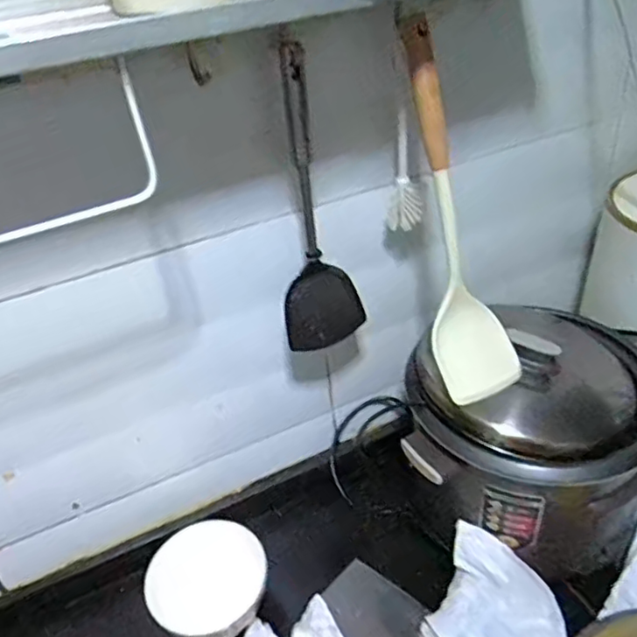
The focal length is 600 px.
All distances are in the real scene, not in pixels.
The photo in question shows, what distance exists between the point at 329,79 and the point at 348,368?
36.7 cm

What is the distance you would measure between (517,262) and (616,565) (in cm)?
50.7

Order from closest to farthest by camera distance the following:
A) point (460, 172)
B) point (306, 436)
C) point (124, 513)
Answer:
point (124, 513) → point (306, 436) → point (460, 172)

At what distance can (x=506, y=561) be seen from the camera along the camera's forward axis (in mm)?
651

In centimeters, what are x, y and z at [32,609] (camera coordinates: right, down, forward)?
(-36.6, 37.2, 77.2)

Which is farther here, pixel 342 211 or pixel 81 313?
pixel 342 211

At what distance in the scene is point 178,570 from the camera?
71.1 centimetres

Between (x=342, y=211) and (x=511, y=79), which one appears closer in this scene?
(x=342, y=211)

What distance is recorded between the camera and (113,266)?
595mm

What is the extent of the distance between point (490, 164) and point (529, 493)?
0.551m

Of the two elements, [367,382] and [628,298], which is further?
[628,298]

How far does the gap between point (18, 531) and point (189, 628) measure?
0.758 ft

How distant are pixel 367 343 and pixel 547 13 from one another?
1.551 feet

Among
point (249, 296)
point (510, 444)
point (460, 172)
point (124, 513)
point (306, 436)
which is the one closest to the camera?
point (510, 444)

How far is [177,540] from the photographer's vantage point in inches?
29.00

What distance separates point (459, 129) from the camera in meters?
0.980

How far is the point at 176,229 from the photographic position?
586mm

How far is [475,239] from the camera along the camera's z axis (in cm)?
106.8

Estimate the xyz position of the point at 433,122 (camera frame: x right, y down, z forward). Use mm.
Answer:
(107, -182, 554)

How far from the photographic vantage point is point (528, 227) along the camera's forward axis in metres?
0.970

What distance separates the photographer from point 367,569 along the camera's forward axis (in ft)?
2.430

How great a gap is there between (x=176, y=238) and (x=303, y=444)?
37.4cm

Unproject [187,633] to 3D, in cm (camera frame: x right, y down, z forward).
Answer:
(-14.2, 34.3, 65.8)
